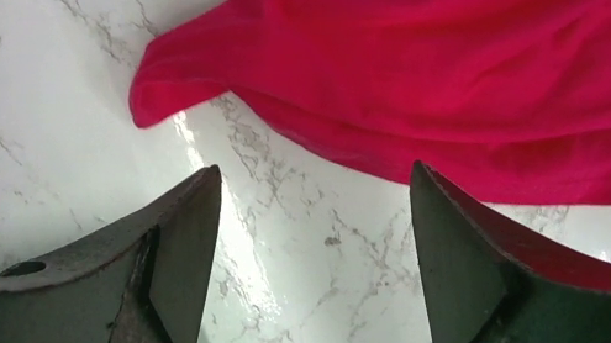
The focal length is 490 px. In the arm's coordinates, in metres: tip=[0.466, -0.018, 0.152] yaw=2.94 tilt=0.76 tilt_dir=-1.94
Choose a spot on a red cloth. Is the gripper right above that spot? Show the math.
Red cloth: at (511, 38)
Spot straight below the gripper: (282, 120)
Gap right in the picture ≈ 0.133 m
Gap up in the picture ≈ 0.045 m
Picture right, in the arm's axes = (cos(yaw), sin(yaw)) = (cos(2.94), sin(2.94)) = (-0.980, 0.200)
Picture up, in the arm's axes = (-sin(yaw), cos(yaw)) = (-0.200, -0.980)
Move = gap right × picture right + gap up × picture up = 0.133 × (-0.980, 0.200) + 0.045 × (-0.200, -0.980) = (-0.139, -0.017) m
Goal = tip + move = (0.466, -0.018) + (-0.139, -0.017) = (0.327, -0.035) m
Length of the move = √((-0.139)² + (-0.017)²) = 0.140 m
Lined up (within 0.02 m)? 0.140 ≥ 0.02, so no
